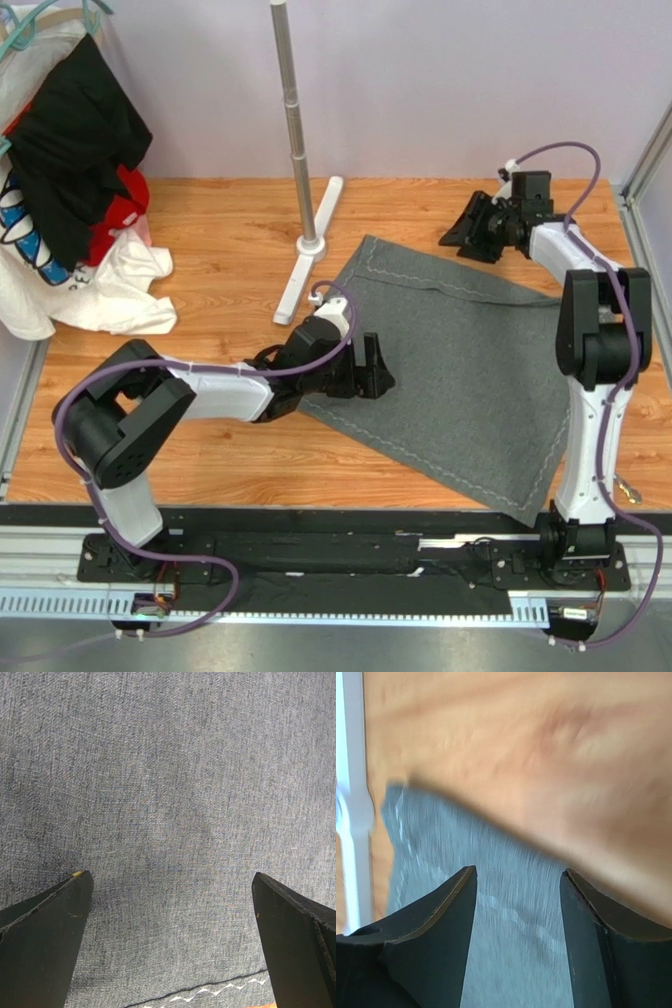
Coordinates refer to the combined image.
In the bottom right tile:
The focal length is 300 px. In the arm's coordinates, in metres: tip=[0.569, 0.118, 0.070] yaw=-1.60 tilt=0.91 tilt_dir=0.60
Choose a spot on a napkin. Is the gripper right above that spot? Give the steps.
Napkin: pixel (517, 917)
Where the gripper would land: (561, 856)
Gap right in the image ~ -0.037 m
Gap up in the image ~ -0.051 m
Image right, in the arm's axes = (cos(yaw), sin(yaw)) = (cos(-1.60), sin(-1.60)) = (-0.029, -1.000)
Image up, in the arm's axes = (-sin(yaw), cos(yaw)) = (1.000, -0.029)
Move = gap right * image right + gap up * image up = -0.037 * (-0.029, -1.000) + (-0.051) * (1.000, -0.029) = (-0.050, 0.038) m
Goal = tip + move = (0.569, 0.118) + (-0.050, 0.038) = (0.519, 0.156) m
Length of the move = sqrt((-0.050)**2 + 0.038**2) = 0.063 m
Lined up (within 0.02 m)? 0.063 >= 0.02, so no
